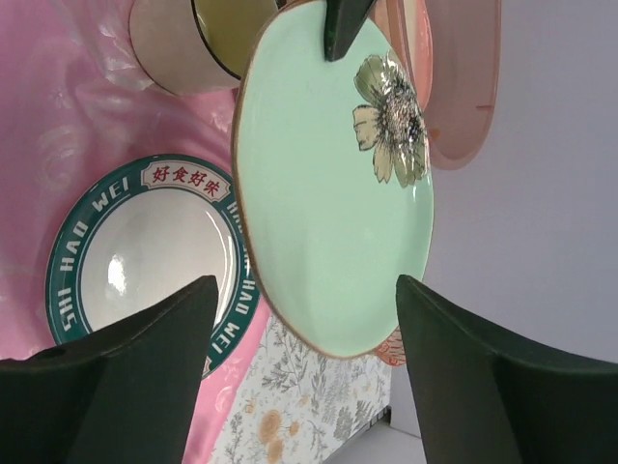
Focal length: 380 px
> If the pale mug near (191, 43) is the target, is a leftward correction in the camera view the wrong move?
No
> Fill the blank with left or right so the sentence is correct for the camera view: 'The gripper is not to the ___ of the pale mug near (191, 43).'
Left
